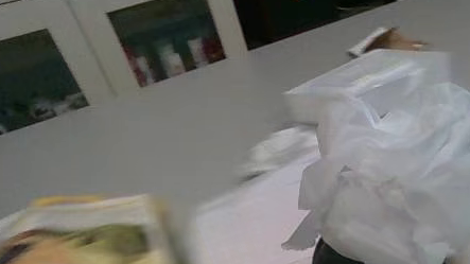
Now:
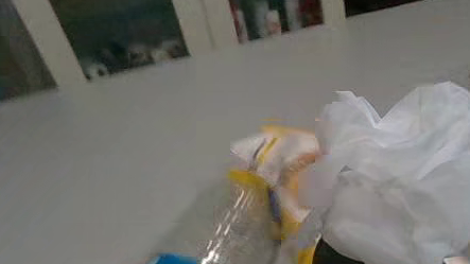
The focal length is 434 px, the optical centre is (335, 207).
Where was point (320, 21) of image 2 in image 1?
[223, 57]
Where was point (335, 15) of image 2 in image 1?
[237, 49]
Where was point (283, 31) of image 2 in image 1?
[188, 71]
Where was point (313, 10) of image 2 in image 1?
[217, 48]
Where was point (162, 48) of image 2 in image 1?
[66, 101]
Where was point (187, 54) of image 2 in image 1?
[87, 104]
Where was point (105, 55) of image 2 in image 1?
[2, 116]
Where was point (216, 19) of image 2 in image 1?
[114, 69]
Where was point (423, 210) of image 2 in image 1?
moved
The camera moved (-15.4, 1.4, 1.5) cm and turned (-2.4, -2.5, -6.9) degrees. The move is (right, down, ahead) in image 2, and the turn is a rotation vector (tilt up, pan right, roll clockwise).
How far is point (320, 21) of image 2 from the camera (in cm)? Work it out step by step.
Same point in image 1: (223, 57)
Lens distortion: small
Corrected for the turn = (223, 57) rotated by (2.4, 2.5, 6.9) degrees = (261, 26)
Disparity in x = 261 − 320 = -59 px
Pixels from centre = 261 − 335 = -74 px
Depth = (focal length × move right − pixels from centre × move ahead) / disparity = (434 × (-15.4) − (-74) × 1.5) / (-59) = (-6683.6 − (-111)) / (-59) = -6572.6 / (-59) = 111.4 cm
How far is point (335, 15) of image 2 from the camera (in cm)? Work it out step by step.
Same point in image 1: (237, 49)
Lens distortion: small
Corrected for the turn = (237, 49) rotated by (2.4, 2.5, 6.9) degrees = (276, 20)
Disparity in x = 276 − 335 = -59 px
Pixels from centre = 276 − 335 = -59 px
Depth = (focal length × move right − pixels from centre × move ahead) / disparity = (434 × (-15.4) − (-59) × 1.5) / (-59) = (-6683.6 − (-88.5)) / (-59) = -6595.1 / (-59) = 111.8 cm
